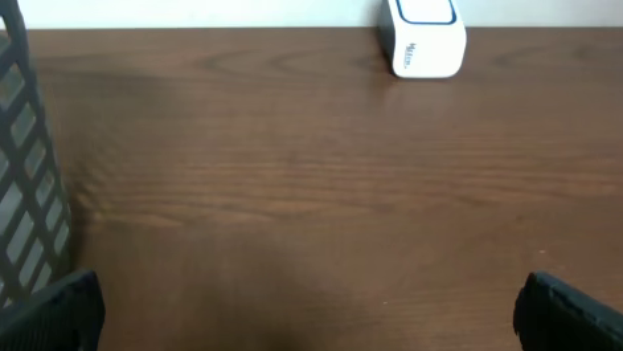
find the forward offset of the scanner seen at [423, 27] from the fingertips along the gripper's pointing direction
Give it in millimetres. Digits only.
427

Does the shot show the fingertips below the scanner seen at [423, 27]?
yes

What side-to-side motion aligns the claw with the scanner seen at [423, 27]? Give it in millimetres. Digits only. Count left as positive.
-132

